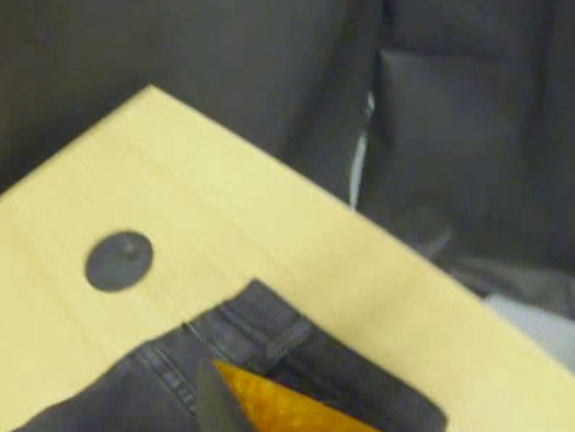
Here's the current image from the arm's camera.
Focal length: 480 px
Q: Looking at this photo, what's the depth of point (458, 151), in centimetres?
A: 75.8
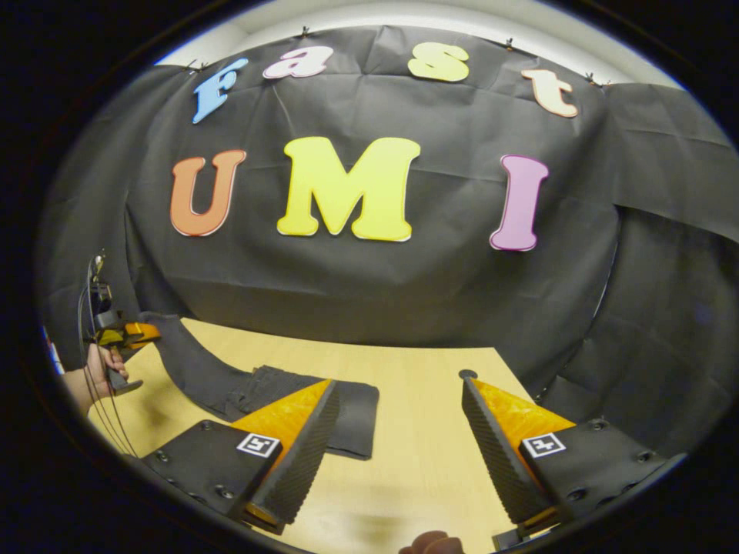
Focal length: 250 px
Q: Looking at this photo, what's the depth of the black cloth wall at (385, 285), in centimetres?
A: 65.3
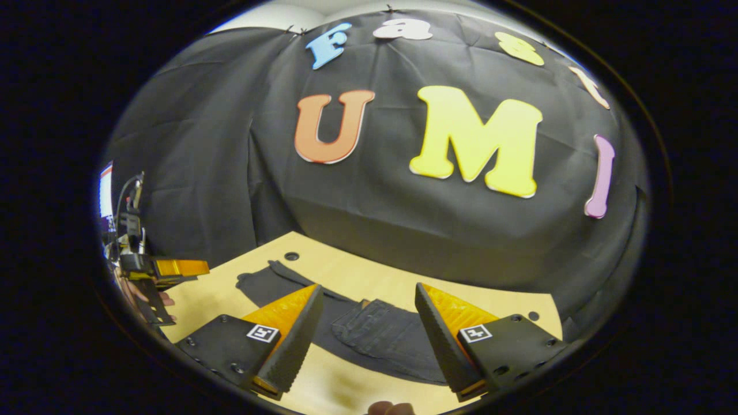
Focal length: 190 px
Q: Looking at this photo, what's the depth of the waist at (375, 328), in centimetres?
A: 31.4
